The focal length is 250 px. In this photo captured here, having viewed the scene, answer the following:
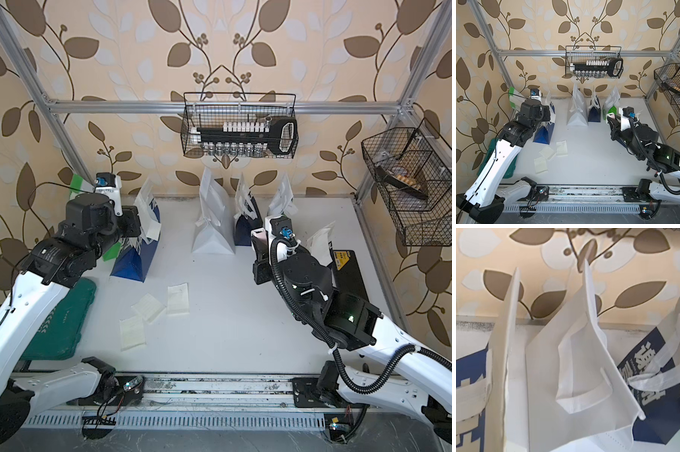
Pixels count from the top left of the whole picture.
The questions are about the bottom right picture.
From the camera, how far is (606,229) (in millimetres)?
526

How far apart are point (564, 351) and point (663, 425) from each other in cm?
20.1

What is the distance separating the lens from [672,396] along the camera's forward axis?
0.410 meters

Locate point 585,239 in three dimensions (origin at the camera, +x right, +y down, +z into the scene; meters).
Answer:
(0.028, -0.186, 0.531)

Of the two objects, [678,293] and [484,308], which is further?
[678,293]

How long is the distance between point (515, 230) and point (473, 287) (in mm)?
159

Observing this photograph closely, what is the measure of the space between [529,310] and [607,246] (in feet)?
0.719

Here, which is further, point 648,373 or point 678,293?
point 678,293

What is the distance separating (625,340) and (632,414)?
0.387 metres

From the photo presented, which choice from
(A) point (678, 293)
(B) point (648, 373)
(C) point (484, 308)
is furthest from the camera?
(A) point (678, 293)

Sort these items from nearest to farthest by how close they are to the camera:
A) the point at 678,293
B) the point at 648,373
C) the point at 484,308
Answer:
the point at 648,373, the point at 484,308, the point at 678,293

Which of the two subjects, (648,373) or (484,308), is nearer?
(648,373)

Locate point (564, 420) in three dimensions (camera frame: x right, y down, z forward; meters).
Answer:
(-0.009, 0.112, 0.388)

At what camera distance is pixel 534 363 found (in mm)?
514

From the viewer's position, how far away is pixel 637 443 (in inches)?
20.87

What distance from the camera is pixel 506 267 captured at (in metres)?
0.529

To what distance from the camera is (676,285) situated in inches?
26.94

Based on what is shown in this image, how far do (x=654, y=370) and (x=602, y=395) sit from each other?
0.421 ft

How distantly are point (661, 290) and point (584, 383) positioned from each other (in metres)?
0.389

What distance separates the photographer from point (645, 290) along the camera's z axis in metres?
0.676

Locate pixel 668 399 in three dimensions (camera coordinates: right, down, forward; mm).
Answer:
(135, 80, 413)

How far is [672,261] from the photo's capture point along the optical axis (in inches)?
24.65

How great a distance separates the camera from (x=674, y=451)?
54.7 centimetres
